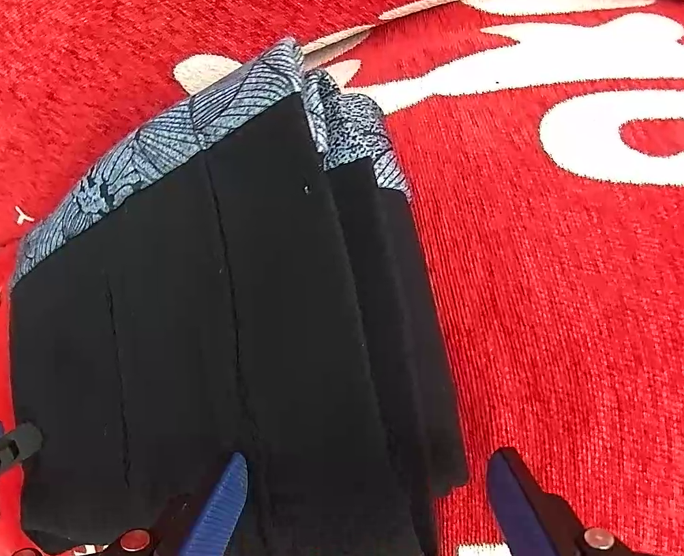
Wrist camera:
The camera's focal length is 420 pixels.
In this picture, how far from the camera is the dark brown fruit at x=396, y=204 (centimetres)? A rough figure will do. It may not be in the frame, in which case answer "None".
None
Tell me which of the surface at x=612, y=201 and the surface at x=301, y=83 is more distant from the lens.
surface at x=612, y=201
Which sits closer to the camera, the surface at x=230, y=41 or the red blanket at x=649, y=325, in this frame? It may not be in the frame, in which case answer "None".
red blanket at x=649, y=325
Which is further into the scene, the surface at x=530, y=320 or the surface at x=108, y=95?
surface at x=108, y=95
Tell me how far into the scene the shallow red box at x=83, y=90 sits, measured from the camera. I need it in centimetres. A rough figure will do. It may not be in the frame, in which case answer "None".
None
